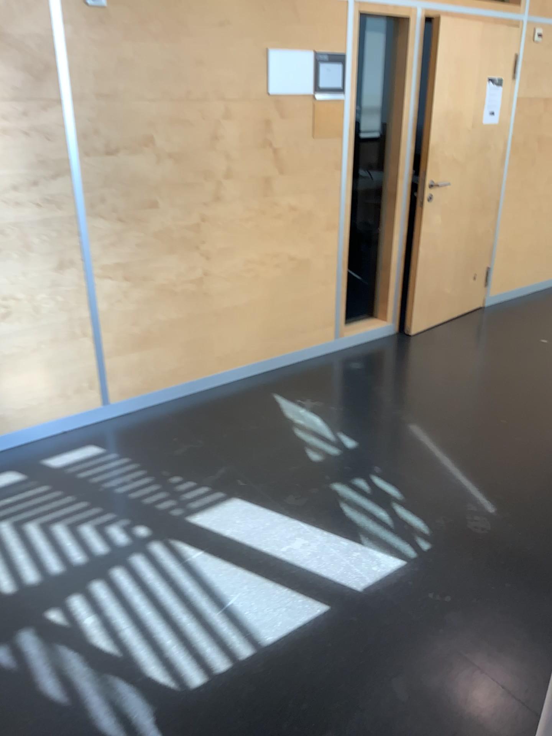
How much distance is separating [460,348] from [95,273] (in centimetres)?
245

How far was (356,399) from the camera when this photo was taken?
345 cm

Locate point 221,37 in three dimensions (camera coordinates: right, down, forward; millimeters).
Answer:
(-260, -1570, 3000)

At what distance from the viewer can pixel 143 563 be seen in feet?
7.32

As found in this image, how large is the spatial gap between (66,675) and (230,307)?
2181 millimetres

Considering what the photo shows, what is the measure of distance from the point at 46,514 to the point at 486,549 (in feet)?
5.66

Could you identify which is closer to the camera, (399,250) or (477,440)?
(477,440)

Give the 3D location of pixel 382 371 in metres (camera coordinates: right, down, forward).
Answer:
(0.67, 0.07, 3.82)

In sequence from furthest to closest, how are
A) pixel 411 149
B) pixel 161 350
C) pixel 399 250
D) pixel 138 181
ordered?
1. pixel 399 250
2. pixel 411 149
3. pixel 161 350
4. pixel 138 181

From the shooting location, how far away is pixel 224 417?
10.7 feet

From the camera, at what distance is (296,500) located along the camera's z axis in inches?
102

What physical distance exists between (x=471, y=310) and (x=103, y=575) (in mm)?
3670

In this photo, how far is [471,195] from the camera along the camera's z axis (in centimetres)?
445

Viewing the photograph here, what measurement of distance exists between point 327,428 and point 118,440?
105 cm

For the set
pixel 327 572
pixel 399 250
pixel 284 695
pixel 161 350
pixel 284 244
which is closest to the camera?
pixel 284 695

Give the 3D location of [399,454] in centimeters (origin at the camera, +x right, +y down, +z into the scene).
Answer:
(59, 45, 293)

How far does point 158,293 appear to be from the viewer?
3250 millimetres

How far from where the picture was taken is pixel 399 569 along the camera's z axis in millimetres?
2203

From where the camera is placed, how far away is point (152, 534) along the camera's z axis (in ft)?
7.81

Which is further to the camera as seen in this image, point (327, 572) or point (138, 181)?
point (138, 181)

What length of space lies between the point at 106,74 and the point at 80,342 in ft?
4.07

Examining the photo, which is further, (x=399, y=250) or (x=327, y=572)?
(x=399, y=250)

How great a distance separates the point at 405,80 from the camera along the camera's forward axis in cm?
379
